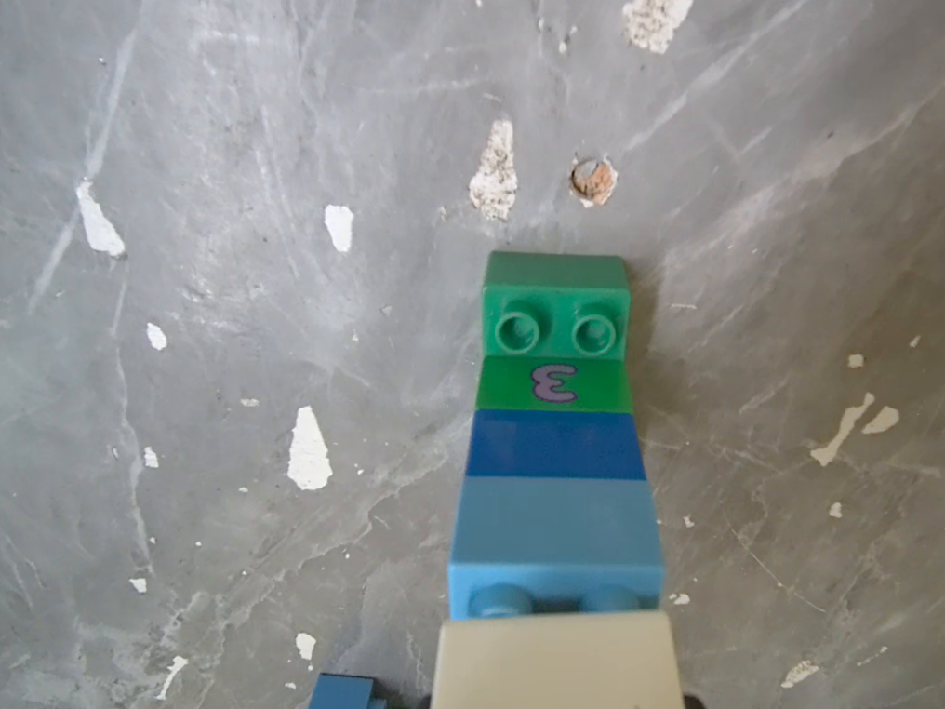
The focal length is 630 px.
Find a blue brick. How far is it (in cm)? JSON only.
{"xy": [556, 538], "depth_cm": 9.3}
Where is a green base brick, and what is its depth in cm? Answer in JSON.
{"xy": [519, 382], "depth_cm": 12.3}
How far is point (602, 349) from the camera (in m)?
0.129
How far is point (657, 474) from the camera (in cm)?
17.4
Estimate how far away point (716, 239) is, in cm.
14.1
